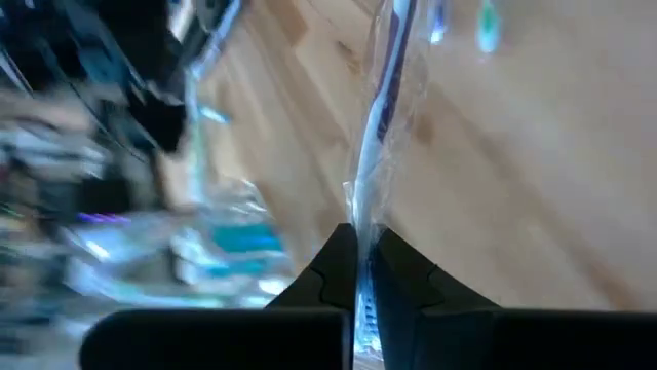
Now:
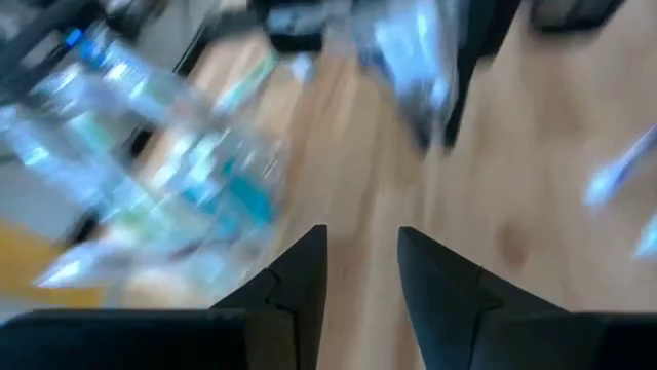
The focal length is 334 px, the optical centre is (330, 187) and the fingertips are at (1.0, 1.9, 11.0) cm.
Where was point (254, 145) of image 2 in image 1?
[230, 205]
